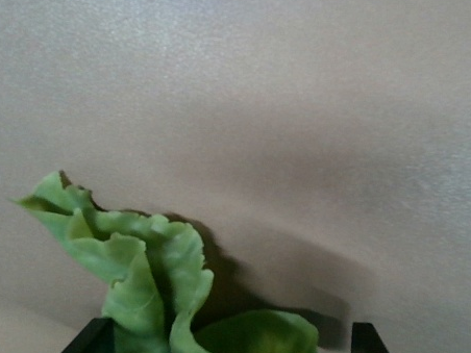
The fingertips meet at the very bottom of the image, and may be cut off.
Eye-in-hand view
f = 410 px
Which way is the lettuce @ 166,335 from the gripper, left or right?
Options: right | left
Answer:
left
